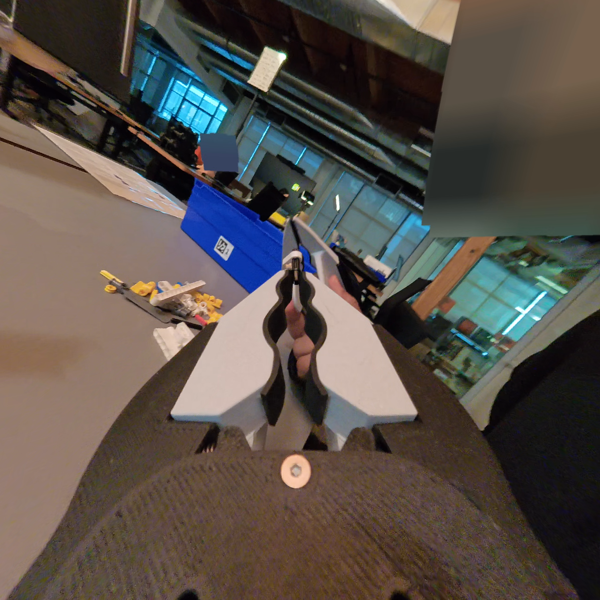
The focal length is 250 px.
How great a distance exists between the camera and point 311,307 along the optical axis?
10.4cm

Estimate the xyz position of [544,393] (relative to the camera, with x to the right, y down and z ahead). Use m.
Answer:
(0.222, 0.085, 0.228)

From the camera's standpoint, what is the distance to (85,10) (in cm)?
32.3

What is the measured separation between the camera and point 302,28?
3.629 metres

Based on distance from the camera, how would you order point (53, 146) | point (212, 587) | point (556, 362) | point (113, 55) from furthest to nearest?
1. point (53, 146)
2. point (113, 55)
3. point (556, 362)
4. point (212, 587)

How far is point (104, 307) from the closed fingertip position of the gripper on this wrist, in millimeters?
170

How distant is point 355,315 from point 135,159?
5678 mm

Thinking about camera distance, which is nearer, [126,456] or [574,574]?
[126,456]

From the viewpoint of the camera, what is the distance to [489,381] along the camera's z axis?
3221 mm

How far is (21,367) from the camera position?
13.4cm

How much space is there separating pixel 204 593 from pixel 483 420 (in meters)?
3.763

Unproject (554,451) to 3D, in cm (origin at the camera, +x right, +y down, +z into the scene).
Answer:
(19.0, 11.3, 18.8)

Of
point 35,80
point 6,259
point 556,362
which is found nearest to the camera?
point 6,259

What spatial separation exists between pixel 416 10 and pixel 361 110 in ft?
8.377

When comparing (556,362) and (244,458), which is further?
(556,362)

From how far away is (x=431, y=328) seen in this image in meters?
4.887

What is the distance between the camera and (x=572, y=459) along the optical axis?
17.5 cm

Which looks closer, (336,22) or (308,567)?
(308,567)

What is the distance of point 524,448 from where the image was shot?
0.208 meters

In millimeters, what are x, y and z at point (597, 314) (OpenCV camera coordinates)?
(305, 15, 259)

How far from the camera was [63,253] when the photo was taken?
0.766 feet

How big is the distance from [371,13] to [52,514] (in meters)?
3.302

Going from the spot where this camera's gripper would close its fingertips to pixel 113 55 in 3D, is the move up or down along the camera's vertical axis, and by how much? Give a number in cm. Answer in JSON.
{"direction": "up", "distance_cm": 33.6}

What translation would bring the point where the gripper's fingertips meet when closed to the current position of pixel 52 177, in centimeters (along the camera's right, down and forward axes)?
(-35.5, -16.2, 20.9)

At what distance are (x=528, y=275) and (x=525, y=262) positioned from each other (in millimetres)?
315

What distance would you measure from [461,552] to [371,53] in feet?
15.193

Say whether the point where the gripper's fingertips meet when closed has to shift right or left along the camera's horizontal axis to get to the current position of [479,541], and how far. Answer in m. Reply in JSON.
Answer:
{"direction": "right", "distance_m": 0.030}
